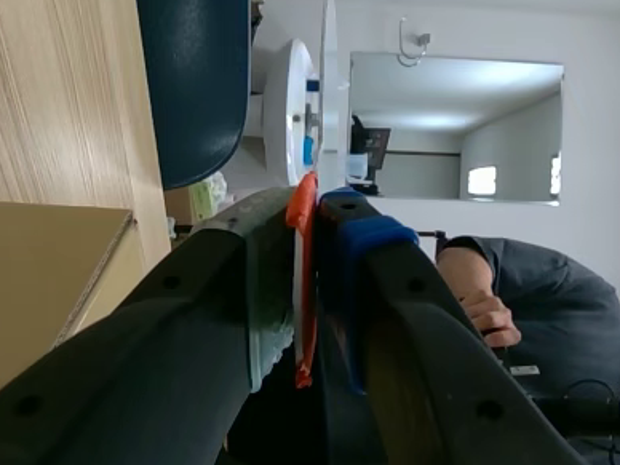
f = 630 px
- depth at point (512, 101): 2.8 m
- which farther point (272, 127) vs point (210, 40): point (272, 127)
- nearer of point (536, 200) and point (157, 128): point (157, 128)
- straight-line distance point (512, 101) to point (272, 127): 1.2 m
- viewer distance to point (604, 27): 2.5 m
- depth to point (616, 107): 2.5 m
